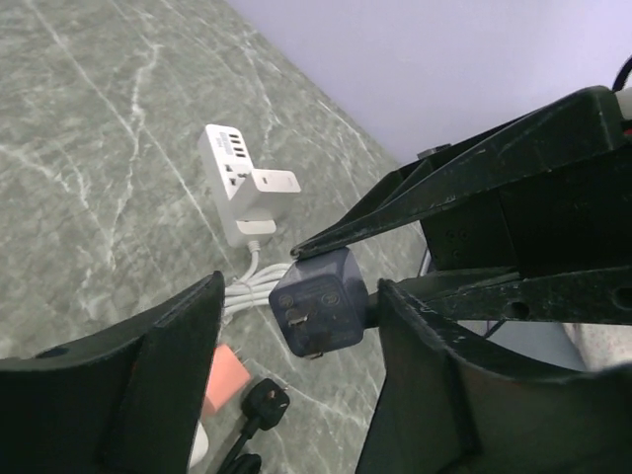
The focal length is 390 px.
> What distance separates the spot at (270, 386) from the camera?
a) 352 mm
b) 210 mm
a) 352 mm
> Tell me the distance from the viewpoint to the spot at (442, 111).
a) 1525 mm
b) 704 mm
b) 704 mm
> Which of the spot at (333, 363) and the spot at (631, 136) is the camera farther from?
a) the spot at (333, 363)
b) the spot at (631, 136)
a) the spot at (333, 363)
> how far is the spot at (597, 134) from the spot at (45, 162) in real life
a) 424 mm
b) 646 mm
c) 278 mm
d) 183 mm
a) 424 mm
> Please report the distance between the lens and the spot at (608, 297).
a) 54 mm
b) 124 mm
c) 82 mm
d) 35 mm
b) 124 mm
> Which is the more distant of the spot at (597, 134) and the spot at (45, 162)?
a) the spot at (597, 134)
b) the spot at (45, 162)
b) the spot at (45, 162)
